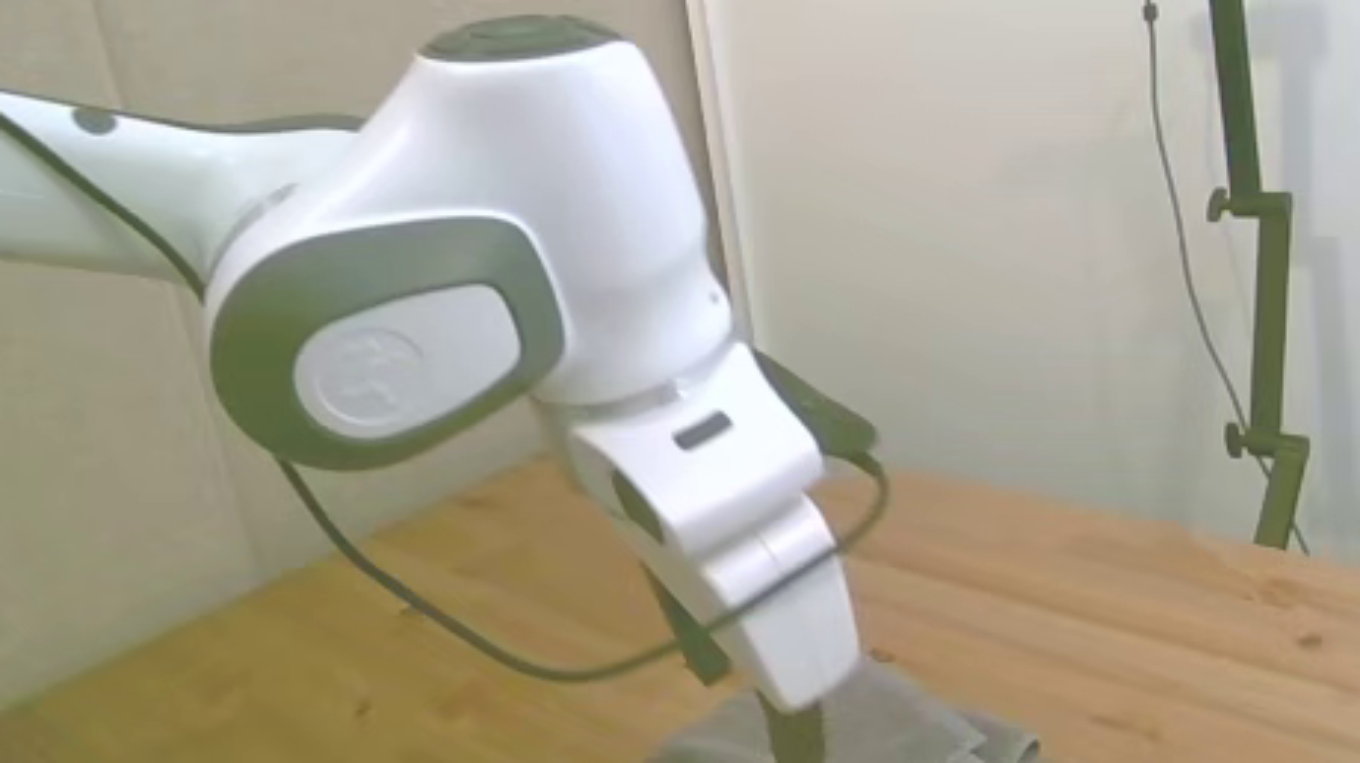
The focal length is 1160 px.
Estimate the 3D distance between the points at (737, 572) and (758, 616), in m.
0.020
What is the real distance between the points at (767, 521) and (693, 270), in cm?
9.8
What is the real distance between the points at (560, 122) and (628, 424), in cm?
11.7
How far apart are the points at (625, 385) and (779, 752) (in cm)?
20.1
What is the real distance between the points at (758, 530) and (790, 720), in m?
0.137
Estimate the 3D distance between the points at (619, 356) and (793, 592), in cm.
10.9
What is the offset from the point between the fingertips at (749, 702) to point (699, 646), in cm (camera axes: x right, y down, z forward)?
-2.7, -2.0, 2.4
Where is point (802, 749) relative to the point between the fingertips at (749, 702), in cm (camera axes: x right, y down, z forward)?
2.6, 0.7, -4.1
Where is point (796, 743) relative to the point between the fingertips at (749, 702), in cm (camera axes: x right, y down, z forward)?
2.4, 0.2, -4.6
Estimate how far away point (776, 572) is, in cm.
42.5
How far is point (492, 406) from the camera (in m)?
0.401
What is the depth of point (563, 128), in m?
0.389
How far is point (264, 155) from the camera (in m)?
0.446
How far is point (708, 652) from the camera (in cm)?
60.2
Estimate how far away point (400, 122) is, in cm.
38.6
